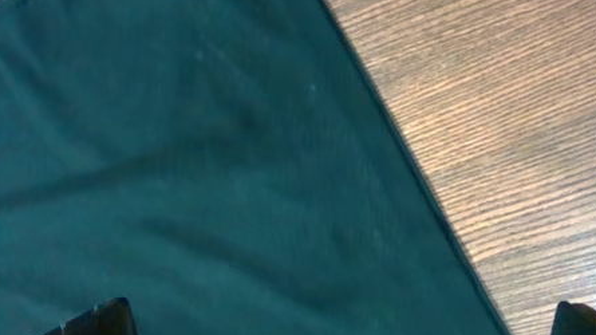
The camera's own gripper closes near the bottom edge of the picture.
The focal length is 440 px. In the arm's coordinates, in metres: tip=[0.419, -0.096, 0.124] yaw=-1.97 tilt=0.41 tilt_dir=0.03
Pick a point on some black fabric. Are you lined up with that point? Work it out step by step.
Black fabric: at (172, 164)
Spot straight below the gripper: (399, 214)
Offset right in the image: about -0.132 m
Offset up in the image: about 0.023 m
Image right, in the arm's axes = (cos(yaw), sin(yaw)) = (cos(-1.97), sin(-1.97)) = (-0.389, -0.921)
Image up, in the arm's axes = (-sin(yaw), cos(yaw)) = (0.921, -0.389)
Move = offset right * image right + offset up * image up = -0.132 * (-0.389, -0.921) + 0.023 * (0.921, -0.389) = (0.073, 0.113) m
Goal = tip + move = (0.419, -0.096) + (0.073, 0.113) = (0.492, 0.017) m
Distance to move = sqrt(0.073^2 + 0.113^2) = 0.135 m
Lined up (within 0.02 m)? 0.135 >= 0.02, so no
